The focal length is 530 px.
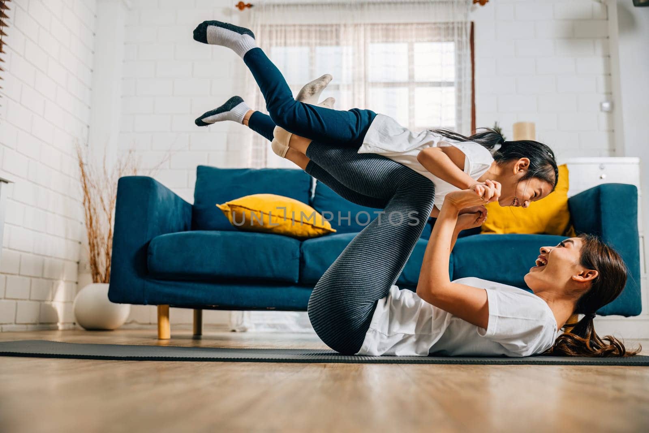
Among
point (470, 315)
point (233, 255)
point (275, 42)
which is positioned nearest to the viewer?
point (470, 315)

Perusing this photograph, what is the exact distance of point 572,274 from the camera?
4.53 feet

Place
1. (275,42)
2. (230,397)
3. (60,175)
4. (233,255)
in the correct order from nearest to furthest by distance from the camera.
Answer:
(230,397)
(233,255)
(60,175)
(275,42)

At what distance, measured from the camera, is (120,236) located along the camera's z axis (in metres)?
2.34

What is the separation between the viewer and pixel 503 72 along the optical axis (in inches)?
163

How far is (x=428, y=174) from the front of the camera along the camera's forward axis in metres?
1.58

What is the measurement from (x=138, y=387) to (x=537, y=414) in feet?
1.68

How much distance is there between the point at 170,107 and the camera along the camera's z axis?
4.20m

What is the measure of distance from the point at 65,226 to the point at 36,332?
0.96 meters

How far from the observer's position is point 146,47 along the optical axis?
4266mm

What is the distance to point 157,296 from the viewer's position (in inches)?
90.8

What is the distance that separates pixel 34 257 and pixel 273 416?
3239mm

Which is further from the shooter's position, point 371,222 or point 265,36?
point 265,36

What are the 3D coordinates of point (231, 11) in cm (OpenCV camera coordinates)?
(-76, -166, 429)

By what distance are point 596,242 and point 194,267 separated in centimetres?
157

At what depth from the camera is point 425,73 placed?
4.16 m

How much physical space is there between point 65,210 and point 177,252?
5.70ft

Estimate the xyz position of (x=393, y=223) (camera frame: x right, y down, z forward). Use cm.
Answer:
(19, 2, 144)

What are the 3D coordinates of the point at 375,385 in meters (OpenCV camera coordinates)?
(0.08, 0.26, 0.80)

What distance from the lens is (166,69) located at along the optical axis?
425cm

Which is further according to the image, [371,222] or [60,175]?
[60,175]

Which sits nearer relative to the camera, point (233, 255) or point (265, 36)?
point (233, 255)

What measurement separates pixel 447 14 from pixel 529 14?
2.14ft
